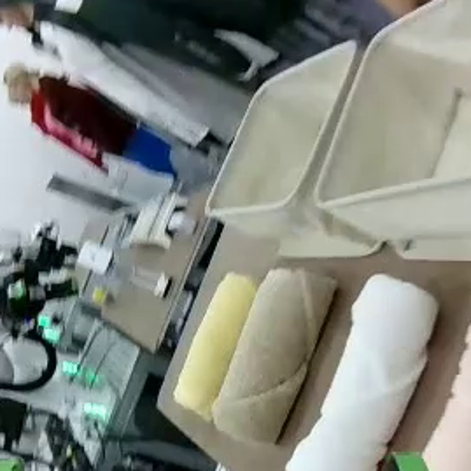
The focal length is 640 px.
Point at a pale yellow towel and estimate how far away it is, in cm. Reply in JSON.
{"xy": [217, 333], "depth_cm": 91.2}
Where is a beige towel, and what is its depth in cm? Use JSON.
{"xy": [288, 312], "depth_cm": 73.9}
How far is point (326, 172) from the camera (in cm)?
64.7
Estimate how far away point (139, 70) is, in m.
2.06
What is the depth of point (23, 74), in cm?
408.2
